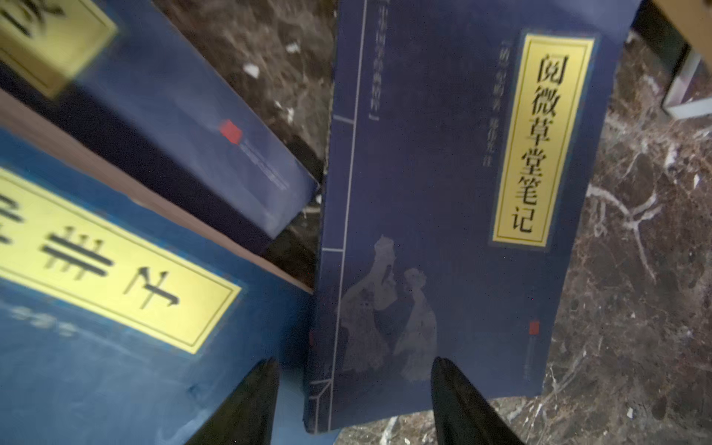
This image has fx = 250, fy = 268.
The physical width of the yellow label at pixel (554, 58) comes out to 0.03 m.
